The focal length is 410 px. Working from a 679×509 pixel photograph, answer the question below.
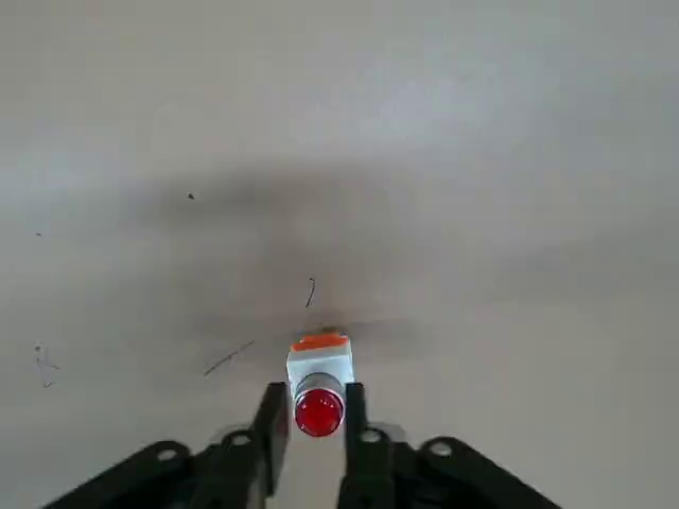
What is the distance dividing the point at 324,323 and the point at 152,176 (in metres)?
0.145

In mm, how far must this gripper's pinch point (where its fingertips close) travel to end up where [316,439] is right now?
167

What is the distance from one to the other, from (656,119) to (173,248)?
0.310 meters

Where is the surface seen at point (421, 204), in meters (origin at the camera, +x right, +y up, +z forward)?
(0.051, 0.033, 0.259)

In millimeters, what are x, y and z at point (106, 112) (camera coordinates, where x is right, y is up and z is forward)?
(-141, 86, 245)

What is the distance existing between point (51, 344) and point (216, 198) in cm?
15.9

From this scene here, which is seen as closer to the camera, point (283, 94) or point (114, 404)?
point (283, 94)

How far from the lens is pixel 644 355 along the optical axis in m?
0.284

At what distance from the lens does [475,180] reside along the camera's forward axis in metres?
0.255

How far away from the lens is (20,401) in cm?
29.4

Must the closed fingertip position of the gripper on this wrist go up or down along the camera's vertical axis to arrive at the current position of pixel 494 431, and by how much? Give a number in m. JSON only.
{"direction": "down", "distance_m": 0.074}

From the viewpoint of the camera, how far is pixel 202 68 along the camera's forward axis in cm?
23.9

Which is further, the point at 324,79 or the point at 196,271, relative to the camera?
the point at 196,271

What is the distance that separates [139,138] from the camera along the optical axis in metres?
0.249

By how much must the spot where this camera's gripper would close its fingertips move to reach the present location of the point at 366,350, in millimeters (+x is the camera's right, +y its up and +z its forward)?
(26, -10, 128)

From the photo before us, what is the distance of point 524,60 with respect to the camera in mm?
238

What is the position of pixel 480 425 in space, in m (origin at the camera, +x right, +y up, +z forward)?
(0.102, -0.124, 0.299)

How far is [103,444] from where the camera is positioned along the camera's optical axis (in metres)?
0.303

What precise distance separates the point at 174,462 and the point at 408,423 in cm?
22.7

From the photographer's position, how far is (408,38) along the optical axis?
0.235m

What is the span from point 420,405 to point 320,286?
0.375 feet

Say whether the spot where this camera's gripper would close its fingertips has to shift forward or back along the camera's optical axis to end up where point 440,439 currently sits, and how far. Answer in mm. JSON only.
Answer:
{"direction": "back", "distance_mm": 50}

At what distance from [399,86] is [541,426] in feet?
0.848

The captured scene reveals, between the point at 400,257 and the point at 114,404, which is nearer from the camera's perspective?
the point at 400,257

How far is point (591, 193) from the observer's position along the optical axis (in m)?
0.257
